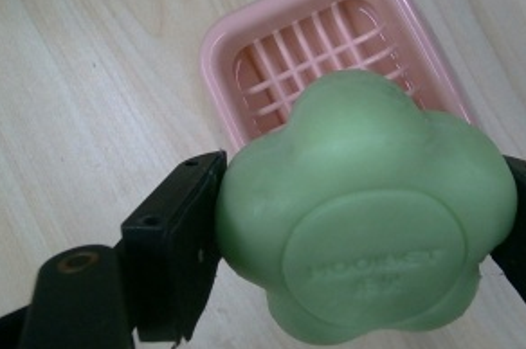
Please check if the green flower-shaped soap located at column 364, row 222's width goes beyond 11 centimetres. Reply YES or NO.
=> NO
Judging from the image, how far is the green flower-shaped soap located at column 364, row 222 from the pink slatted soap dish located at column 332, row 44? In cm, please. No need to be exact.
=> Estimated: 11 centimetres.
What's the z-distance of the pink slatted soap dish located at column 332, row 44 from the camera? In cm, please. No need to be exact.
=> I'd say 16 centimetres.
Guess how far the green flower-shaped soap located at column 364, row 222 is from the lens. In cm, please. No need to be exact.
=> It's roughly 7 centimetres from the lens.
